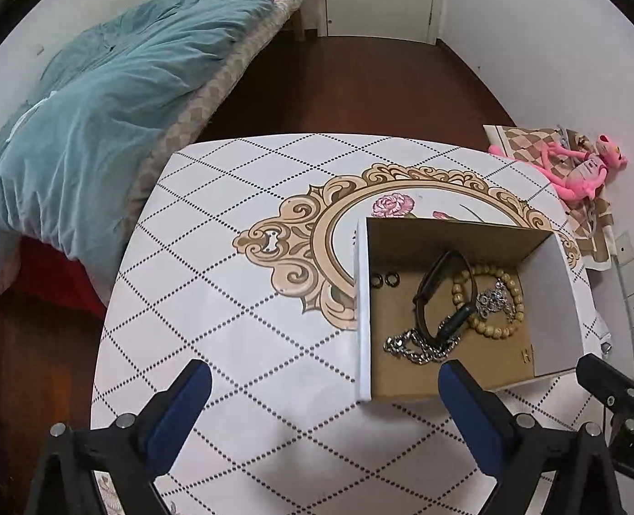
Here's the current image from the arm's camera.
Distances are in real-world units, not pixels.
### Tell me the distance between the spot at 175,469 and the spot at 107,249. Answer in a sentence.
The straight-line distance between the spot at 175,469 and the spot at 107,249 is 248 mm.

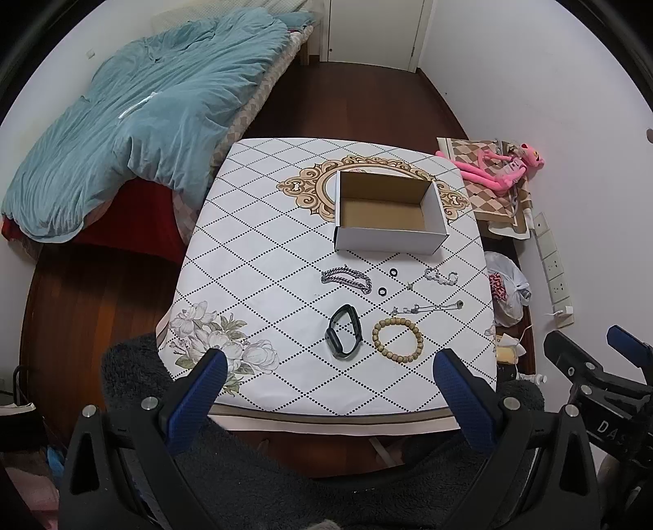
### Tell me the distance between the spot at 133,285 and the spot at 501,352. Answer in a sentence.
The straight-line distance between the spot at 133,285 and the spot at 501,352 is 1446 mm.

